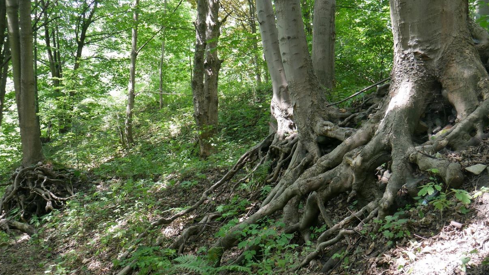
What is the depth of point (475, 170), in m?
3.48
